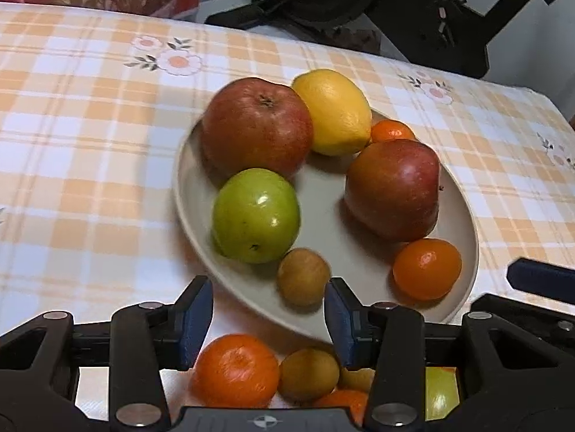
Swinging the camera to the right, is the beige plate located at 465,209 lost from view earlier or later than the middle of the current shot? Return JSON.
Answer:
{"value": "later"}
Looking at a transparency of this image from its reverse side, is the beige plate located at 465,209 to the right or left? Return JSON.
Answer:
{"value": "left"}
